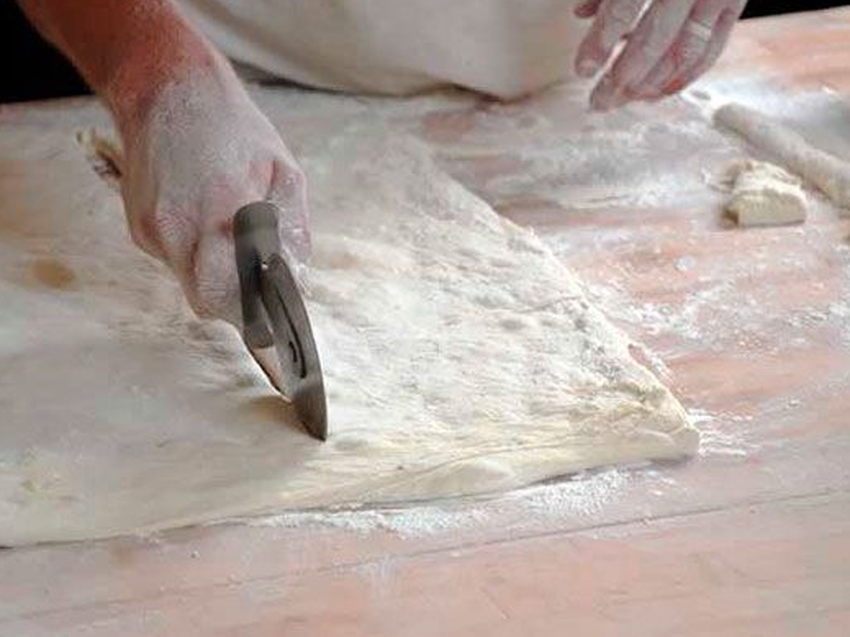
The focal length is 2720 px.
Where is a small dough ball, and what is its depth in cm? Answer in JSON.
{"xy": [767, 195], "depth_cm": 217.2}
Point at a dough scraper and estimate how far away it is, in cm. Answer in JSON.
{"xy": [277, 316], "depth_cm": 178.2}
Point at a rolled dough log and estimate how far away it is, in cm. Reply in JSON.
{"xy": [811, 161], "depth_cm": 226.6}
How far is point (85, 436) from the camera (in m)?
1.802
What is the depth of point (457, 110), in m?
2.437
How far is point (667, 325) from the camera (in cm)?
198.7
